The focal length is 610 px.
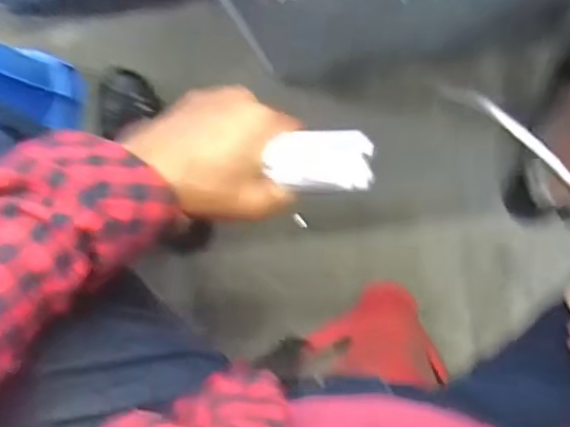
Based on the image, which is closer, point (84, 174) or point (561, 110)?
point (84, 174)

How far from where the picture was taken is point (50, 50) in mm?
837

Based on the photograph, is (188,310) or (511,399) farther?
(188,310)

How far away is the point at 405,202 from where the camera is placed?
774 millimetres

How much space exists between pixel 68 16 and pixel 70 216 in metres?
0.600

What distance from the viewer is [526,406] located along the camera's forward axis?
369 millimetres

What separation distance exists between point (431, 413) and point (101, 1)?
2.263 feet

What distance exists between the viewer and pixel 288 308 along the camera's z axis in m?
0.791

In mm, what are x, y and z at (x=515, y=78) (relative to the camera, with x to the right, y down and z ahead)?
(285, -167, 744)

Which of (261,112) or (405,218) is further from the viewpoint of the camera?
(405,218)

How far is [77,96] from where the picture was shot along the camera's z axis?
0.808m

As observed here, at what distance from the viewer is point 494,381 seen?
404 mm

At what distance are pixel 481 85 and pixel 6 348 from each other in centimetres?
63.9

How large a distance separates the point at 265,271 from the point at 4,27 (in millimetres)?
476

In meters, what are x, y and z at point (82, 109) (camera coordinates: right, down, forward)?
(-0.273, -0.141, 0.825)

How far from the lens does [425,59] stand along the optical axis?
2.549 feet

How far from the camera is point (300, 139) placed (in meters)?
0.360

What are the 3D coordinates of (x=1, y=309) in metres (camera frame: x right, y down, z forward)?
(-0.136, 0.046, 0.295)

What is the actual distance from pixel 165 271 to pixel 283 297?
0.157m

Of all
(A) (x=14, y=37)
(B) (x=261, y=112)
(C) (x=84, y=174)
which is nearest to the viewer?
(C) (x=84, y=174)

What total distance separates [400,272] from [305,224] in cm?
14.2

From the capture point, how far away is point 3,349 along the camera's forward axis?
0.989 ft

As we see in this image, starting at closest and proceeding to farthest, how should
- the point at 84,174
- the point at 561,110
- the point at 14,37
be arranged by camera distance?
the point at 84,174 → the point at 561,110 → the point at 14,37
